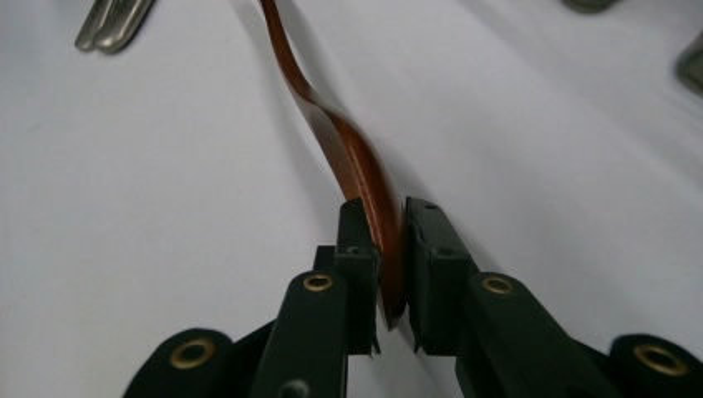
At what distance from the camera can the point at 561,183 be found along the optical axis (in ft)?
0.39

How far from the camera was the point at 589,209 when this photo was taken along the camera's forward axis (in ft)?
0.37

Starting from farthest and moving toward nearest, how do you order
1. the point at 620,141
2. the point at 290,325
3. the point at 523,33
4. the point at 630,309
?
the point at 523,33
the point at 620,141
the point at 630,309
the point at 290,325

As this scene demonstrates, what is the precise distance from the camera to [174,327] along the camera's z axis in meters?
0.12

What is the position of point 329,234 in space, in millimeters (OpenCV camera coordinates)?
(-7, 12, 123)

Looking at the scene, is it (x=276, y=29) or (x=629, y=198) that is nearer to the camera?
(x=629, y=198)

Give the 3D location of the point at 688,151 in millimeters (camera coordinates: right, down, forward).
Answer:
(109, -15, 116)

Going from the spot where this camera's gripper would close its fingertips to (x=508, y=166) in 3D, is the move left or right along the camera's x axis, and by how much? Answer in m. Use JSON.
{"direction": "right", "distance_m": 0.045}

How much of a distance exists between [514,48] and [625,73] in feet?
0.13

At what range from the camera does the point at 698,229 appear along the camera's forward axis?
106 millimetres

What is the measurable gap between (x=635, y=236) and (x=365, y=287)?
9.1 centimetres

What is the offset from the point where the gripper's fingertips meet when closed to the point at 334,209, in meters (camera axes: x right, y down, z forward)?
(-0.015, -0.003, 0.016)

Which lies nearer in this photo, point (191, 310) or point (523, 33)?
point (191, 310)

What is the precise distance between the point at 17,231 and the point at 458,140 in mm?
183

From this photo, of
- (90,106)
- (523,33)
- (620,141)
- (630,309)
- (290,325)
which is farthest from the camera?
(90,106)

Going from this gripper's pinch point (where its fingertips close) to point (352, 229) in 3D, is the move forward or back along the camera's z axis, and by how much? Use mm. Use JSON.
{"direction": "back", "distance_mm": 29}

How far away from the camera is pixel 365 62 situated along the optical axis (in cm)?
15.5

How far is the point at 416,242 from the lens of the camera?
0.08 metres

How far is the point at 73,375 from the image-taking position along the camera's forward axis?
0.12 m

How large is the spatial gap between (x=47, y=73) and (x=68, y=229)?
0.330 feet

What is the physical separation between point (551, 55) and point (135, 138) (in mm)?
178

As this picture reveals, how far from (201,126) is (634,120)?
0.17 meters

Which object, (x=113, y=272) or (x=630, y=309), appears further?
(x=113, y=272)

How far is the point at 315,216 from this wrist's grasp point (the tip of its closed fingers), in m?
0.03

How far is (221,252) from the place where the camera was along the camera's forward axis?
129 millimetres

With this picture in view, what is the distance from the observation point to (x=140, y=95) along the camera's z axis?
170 mm

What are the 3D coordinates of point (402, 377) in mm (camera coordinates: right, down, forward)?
(15, 51, 103)
